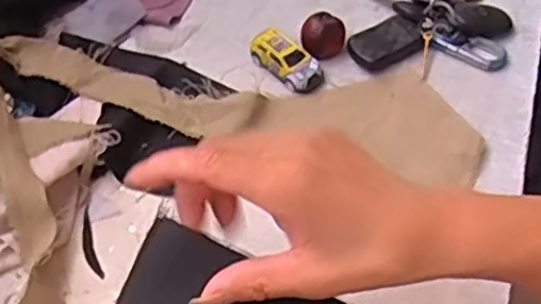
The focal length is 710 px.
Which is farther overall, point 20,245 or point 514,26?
point 514,26

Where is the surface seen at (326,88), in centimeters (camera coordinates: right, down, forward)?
(4.4, -5.0, 56.0)

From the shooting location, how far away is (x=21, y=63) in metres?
0.557

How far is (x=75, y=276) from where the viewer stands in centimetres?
47.8

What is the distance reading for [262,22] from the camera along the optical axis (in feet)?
1.985

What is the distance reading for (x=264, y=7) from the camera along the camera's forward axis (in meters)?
0.613

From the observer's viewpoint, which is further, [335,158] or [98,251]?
[98,251]

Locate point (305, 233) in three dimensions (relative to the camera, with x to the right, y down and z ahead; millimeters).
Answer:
(15, 35, 303)

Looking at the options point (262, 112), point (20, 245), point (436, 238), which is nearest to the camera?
point (436, 238)

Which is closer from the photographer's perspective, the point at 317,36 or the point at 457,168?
the point at 457,168

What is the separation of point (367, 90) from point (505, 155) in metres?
0.115

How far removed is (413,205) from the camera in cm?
31.2

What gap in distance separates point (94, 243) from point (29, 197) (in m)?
0.054

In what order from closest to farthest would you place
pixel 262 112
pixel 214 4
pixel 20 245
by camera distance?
1. pixel 20 245
2. pixel 262 112
3. pixel 214 4

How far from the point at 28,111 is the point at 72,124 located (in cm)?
4.7

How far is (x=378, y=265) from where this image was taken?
0.998ft

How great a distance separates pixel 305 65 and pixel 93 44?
6.97 inches

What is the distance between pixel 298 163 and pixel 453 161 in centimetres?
23.0

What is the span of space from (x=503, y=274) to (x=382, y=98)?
242 mm

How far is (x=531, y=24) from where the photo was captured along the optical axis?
583mm

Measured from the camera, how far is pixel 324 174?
0.300 m

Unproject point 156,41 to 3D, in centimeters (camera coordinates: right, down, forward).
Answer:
(-9.5, -9.1, 59.8)

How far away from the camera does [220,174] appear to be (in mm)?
302
